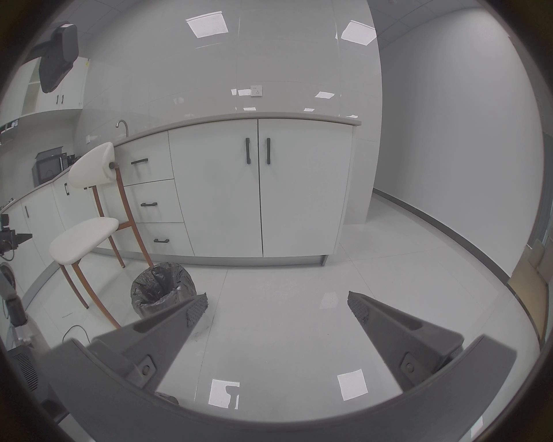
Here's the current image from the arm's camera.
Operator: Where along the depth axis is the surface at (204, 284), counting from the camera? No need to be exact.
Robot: 0.74 m from the camera.
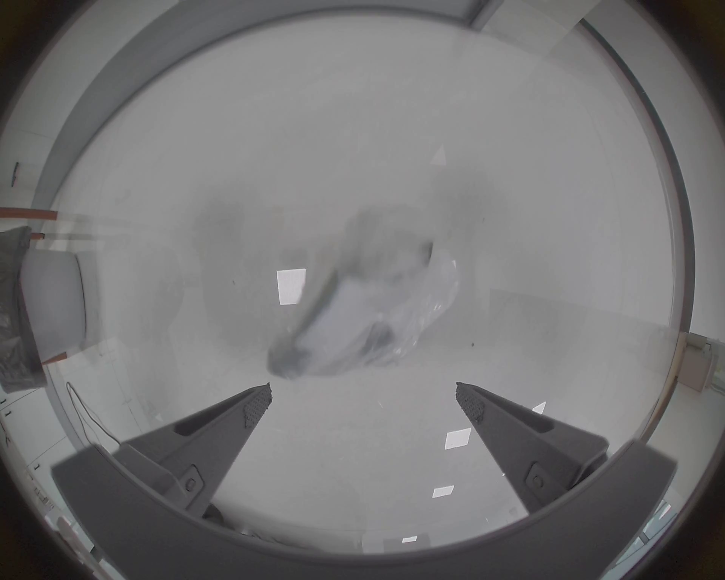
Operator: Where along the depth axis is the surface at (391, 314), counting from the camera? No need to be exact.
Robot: 0.14 m from the camera.
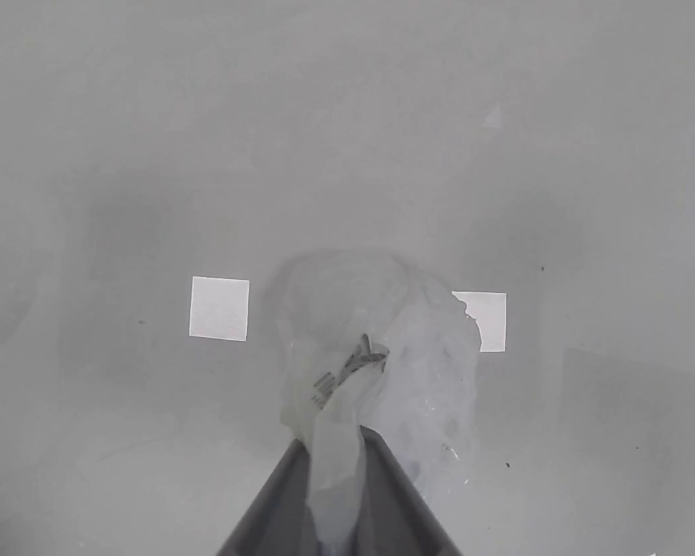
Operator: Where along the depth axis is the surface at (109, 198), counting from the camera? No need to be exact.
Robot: 0.16 m from the camera.
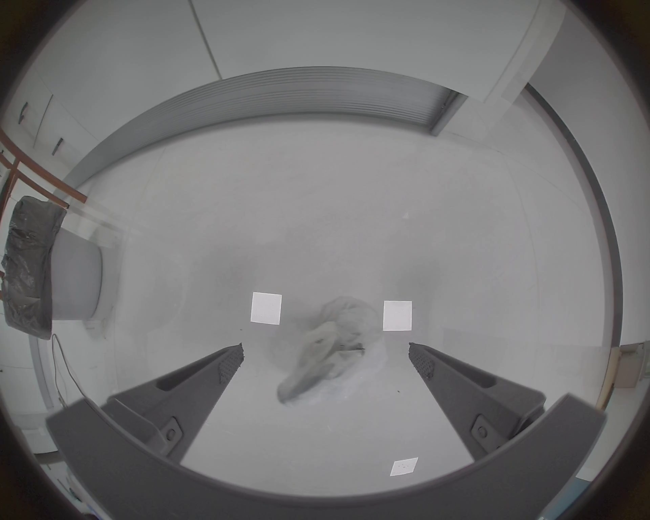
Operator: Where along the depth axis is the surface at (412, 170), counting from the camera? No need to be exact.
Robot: 0.24 m from the camera.
